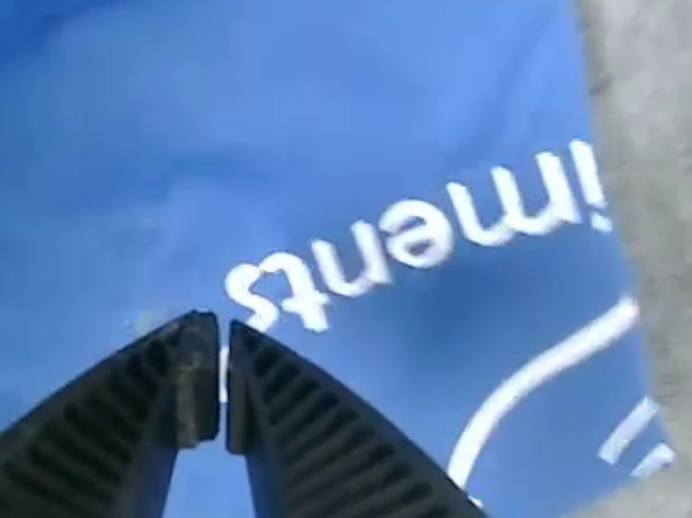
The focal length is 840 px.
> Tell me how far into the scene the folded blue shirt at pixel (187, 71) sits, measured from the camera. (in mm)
161 mm
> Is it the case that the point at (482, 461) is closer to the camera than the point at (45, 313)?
no
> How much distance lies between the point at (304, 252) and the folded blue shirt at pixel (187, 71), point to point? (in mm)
44 mm
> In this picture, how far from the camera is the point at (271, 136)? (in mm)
165 mm
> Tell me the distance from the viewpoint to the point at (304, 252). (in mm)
174 mm
